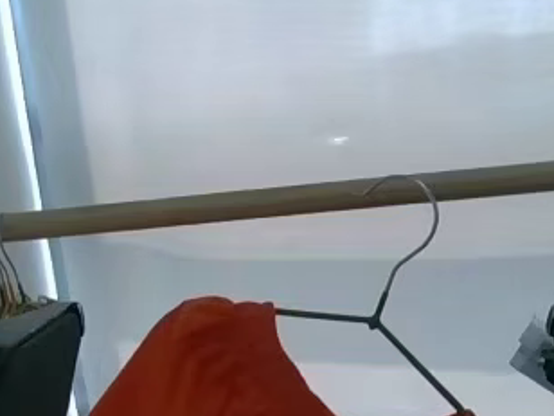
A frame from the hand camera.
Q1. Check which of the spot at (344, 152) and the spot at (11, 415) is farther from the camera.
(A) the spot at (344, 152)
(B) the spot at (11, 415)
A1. (A)

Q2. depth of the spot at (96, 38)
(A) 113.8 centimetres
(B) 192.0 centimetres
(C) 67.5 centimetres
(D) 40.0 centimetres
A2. (A)

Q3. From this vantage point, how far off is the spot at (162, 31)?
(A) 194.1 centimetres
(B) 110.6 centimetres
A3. (B)

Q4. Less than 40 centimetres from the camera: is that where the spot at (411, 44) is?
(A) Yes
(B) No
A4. (B)

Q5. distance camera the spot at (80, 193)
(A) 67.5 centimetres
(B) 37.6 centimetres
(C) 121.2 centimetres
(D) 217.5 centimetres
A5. (C)

